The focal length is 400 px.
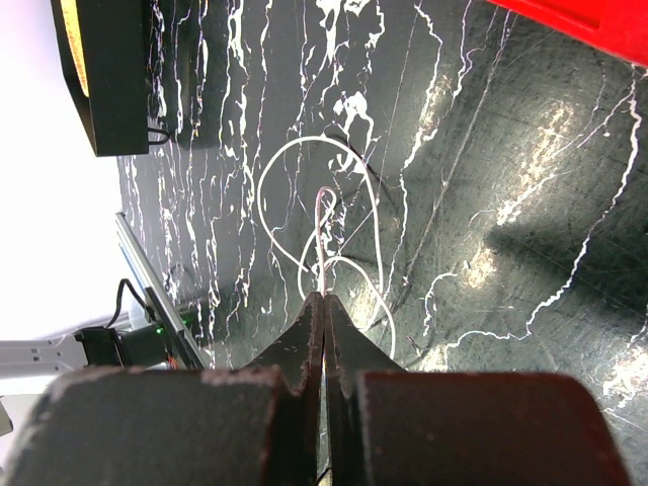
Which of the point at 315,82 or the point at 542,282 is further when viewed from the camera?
the point at 315,82

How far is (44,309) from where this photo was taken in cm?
82.0

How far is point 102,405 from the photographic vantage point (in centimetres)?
3.2

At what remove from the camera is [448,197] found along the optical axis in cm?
16.5

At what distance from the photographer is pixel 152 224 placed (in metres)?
0.566

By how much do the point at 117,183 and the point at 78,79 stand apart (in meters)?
0.204

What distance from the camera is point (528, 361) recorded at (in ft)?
0.502

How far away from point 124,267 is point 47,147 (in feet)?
0.955

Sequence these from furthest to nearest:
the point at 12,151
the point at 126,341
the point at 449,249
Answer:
the point at 12,151, the point at 126,341, the point at 449,249

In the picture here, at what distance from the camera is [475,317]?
0.168 metres

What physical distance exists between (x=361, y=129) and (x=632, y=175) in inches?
4.54

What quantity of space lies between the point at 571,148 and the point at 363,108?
0.096 m

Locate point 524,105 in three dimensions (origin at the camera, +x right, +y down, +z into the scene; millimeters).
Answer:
(67, -48, 133)

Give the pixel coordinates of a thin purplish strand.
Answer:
(324, 238)

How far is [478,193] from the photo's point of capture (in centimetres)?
15.4

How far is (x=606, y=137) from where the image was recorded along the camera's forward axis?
11.7 cm

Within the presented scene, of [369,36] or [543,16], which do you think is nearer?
[543,16]

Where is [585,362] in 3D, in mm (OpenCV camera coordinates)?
(89, 40, 136)
